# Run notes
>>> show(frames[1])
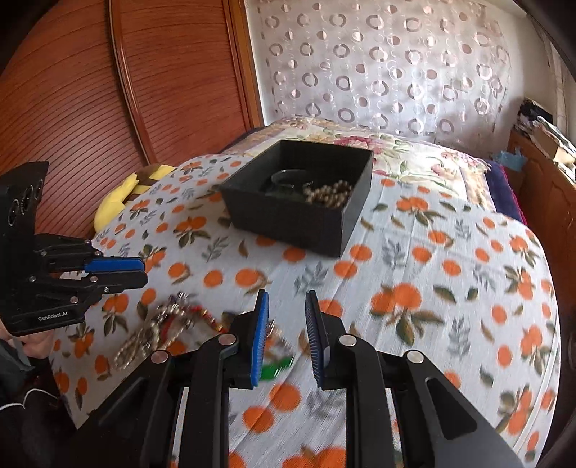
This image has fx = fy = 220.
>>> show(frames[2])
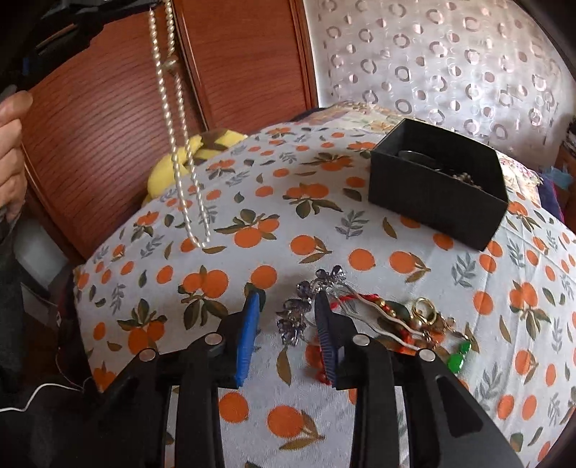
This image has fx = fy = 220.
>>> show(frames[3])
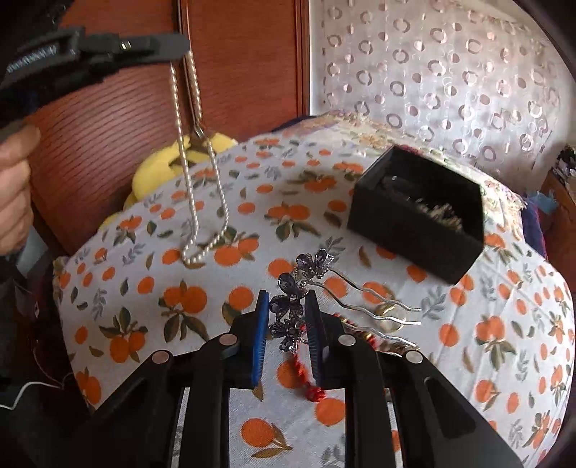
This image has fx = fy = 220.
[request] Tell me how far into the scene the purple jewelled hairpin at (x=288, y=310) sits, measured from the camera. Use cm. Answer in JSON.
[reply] {"answer_cm": 12.9}
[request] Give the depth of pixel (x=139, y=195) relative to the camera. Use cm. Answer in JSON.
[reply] {"answer_cm": 40.6}
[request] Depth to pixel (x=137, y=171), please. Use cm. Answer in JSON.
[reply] {"answer_cm": 41.4}
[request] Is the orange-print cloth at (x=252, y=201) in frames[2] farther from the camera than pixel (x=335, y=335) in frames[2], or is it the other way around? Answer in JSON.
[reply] {"answer": "orange-print cloth at (x=252, y=201) in frames[2]"}
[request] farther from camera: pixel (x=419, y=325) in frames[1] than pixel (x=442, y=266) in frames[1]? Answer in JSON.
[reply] {"answer": false}
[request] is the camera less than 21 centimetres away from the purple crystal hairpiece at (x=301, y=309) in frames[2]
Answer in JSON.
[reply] {"answer": true}
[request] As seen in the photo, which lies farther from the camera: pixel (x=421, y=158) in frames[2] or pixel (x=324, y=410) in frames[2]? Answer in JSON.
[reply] {"answer": "pixel (x=421, y=158) in frames[2]"}
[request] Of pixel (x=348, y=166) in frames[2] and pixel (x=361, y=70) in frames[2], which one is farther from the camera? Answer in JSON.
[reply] {"answer": "pixel (x=361, y=70) in frames[2]"}
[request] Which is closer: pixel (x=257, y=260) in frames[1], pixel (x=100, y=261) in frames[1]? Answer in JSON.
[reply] {"answer": "pixel (x=100, y=261) in frames[1]"}
